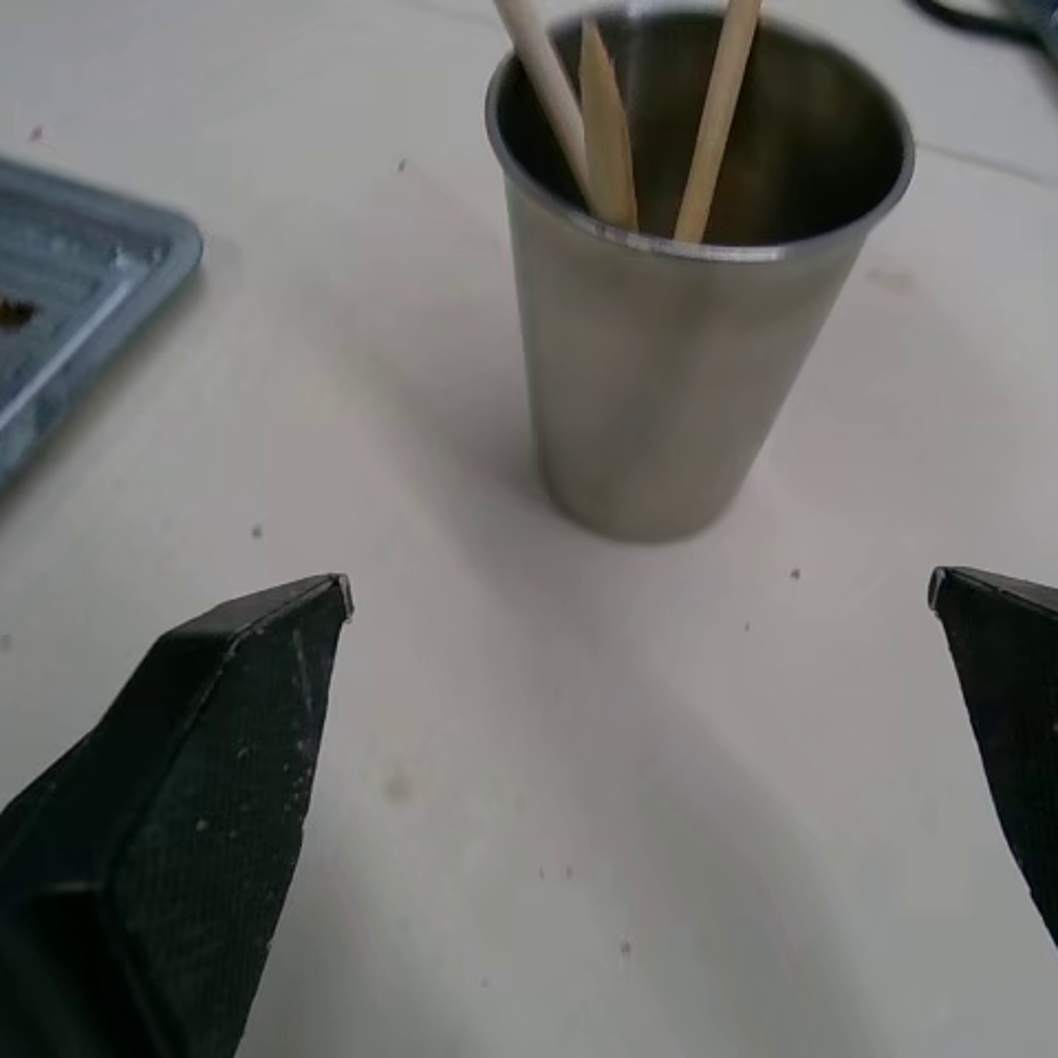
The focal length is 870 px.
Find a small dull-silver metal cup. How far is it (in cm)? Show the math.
Position in the image: (666, 347)
Edges: (519, 293), (861, 241)
Size in the image = √((861 - 519)² + (293 - 241)²) = 346 px
Actual size ≈ 6.1 cm
Distance = focal length × actual size / size in the image = 870 × 6.1 / 346 = 15.3 cm
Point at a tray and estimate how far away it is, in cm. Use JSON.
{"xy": [38, 270], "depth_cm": 22.4}
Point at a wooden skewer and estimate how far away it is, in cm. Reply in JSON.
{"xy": [699, 188], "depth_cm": 16.0}
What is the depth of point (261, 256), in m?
0.252
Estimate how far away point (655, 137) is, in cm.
16.8
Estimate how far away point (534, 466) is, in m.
0.218
